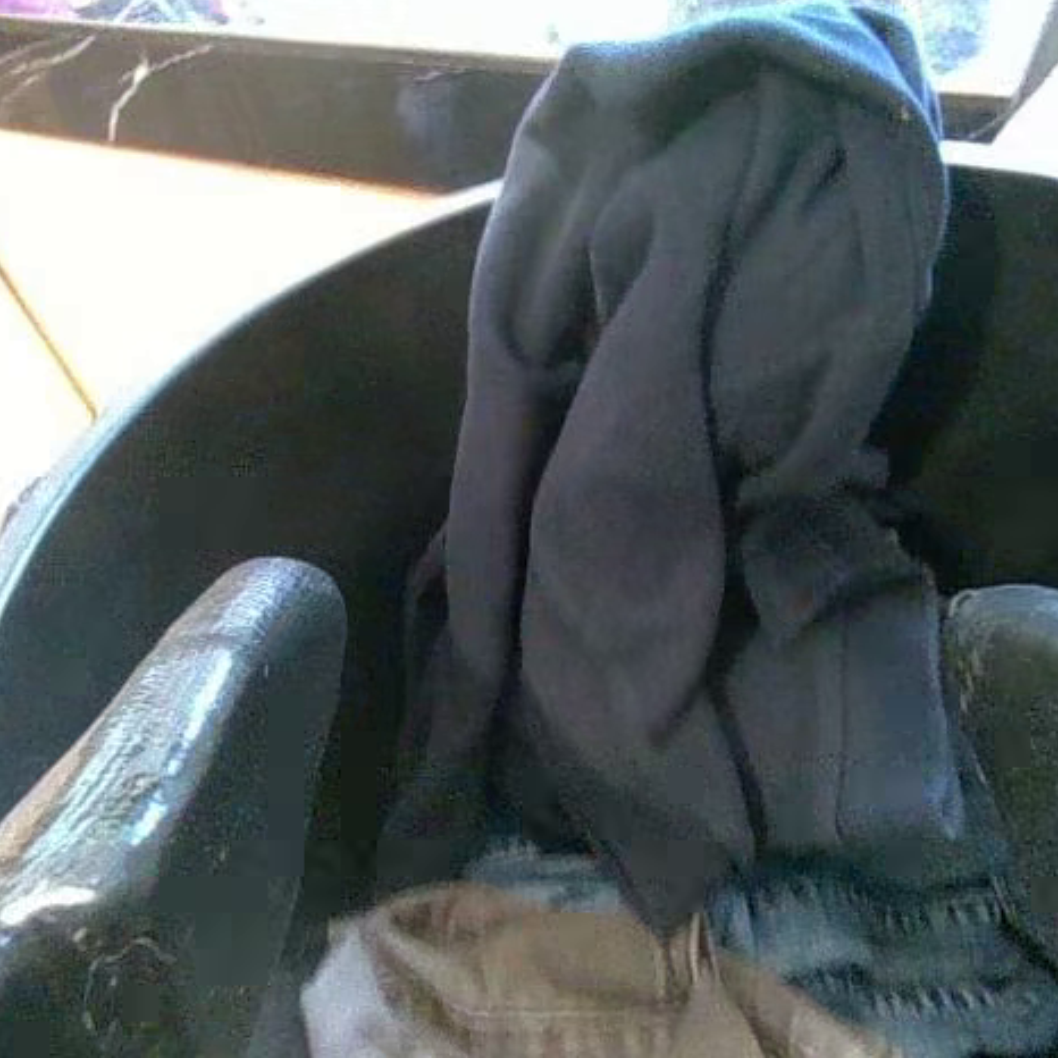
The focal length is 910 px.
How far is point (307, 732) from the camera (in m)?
0.086
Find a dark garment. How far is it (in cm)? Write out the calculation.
Position in the image: (673, 614)
Opposite edges: (650, 41), (669, 926)
Size in the image = √((669 - 650)² + (926 - 41)²) = 885 px
Physical size ≈ 19.6 cm
Depth = focal length × physical size / size in the image = 910 × 19.6 / 885 = 20.2 cm
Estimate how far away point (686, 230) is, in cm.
18.0
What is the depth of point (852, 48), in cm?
16.1
